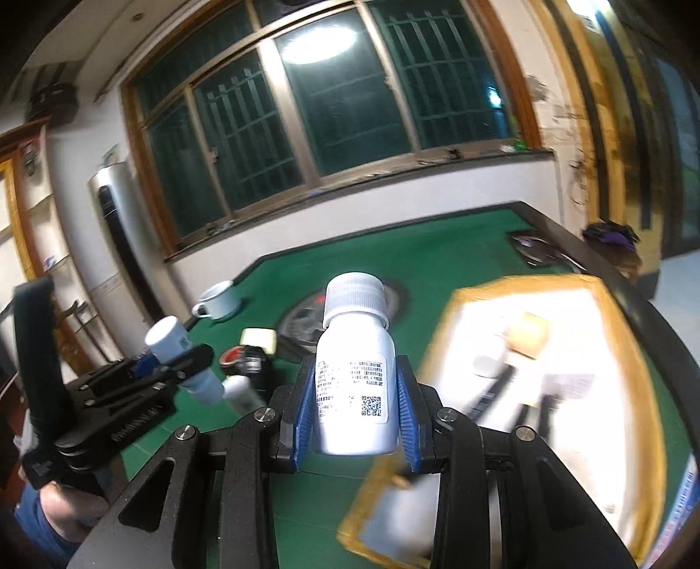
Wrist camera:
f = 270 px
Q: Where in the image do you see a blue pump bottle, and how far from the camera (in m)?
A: Blue pump bottle not found
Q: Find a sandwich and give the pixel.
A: Not visible
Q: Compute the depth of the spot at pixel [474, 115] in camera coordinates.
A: 1.19 m
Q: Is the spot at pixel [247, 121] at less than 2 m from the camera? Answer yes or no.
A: Yes
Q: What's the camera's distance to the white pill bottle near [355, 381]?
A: 0.09 m
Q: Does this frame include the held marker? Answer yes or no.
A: No
